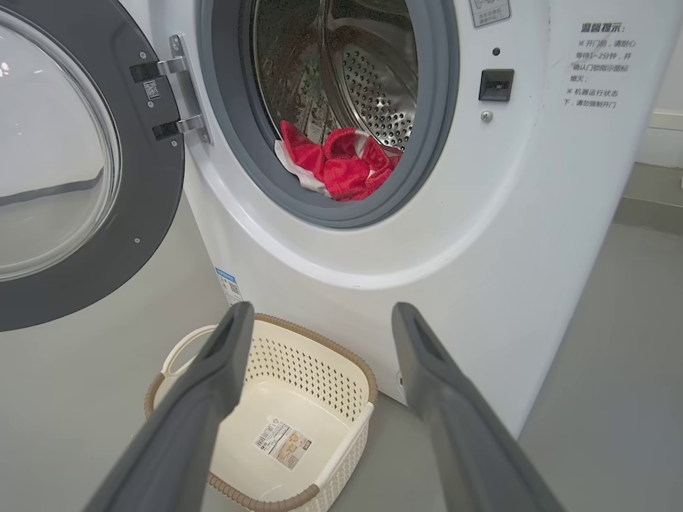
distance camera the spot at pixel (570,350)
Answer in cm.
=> It's roughly 58.8 cm from the lens.
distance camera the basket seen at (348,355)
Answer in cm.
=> It's roughly 46.8 cm from the lens.
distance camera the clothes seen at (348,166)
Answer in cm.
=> It's roughly 46.5 cm from the lens.
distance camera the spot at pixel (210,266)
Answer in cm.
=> It's roughly 88.4 cm from the lens.
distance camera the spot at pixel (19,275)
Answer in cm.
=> It's roughly 39.3 cm from the lens.
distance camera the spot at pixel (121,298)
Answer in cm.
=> It's roughly 80.1 cm from the lens.
